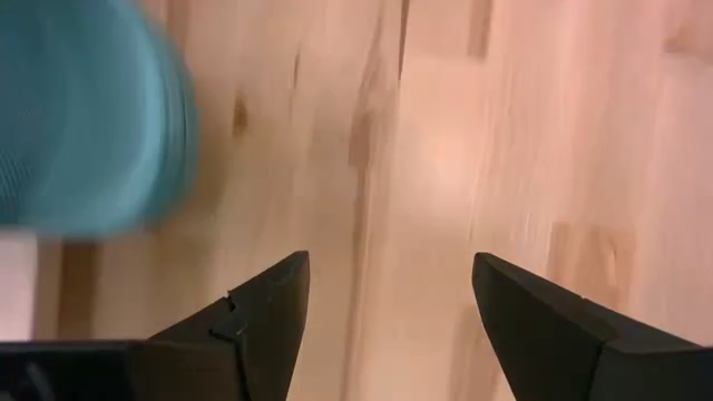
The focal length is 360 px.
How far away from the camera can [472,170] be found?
19.0 centimetres

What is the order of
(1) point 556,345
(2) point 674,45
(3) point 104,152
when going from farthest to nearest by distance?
(2) point 674,45 > (3) point 104,152 > (1) point 556,345

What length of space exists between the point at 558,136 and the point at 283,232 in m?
0.154

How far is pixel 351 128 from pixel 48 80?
0.414ft

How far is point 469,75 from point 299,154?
10.0 centimetres

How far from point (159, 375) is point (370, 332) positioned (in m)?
0.165

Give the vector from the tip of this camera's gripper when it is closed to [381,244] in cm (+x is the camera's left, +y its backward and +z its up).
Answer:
(-0.2, -8.4, -0.3)

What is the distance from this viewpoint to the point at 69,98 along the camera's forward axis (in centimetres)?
13.2

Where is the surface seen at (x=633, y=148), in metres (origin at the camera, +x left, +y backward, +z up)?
(-0.142, -0.185, 0.029)

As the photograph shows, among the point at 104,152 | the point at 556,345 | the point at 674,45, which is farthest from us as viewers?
the point at 674,45

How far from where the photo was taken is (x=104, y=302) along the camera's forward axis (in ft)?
0.663

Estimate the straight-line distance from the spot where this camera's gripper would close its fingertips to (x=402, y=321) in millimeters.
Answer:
95

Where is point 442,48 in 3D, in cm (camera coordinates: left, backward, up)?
(-4.4, -19.0, 8.2)

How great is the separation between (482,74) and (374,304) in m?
0.135

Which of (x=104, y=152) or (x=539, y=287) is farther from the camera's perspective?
(x=104, y=152)

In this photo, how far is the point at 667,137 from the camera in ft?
0.604

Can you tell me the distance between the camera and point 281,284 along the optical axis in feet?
0.263

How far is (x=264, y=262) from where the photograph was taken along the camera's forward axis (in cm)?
19.7

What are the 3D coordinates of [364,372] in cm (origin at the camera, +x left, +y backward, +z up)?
(-0.3, -19.5, -9.1)

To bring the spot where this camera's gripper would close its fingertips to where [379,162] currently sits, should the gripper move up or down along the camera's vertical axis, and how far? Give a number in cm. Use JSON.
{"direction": "up", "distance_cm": 4.1}

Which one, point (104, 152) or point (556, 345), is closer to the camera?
point (556, 345)

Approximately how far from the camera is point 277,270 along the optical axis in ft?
0.294

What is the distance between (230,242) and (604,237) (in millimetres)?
199

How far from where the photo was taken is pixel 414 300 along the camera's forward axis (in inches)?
7.59

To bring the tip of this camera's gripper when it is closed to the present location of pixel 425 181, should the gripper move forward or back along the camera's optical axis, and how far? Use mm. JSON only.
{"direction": "forward", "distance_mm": 82}

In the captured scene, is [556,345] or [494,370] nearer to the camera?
[556,345]

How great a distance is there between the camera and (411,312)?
0.633ft
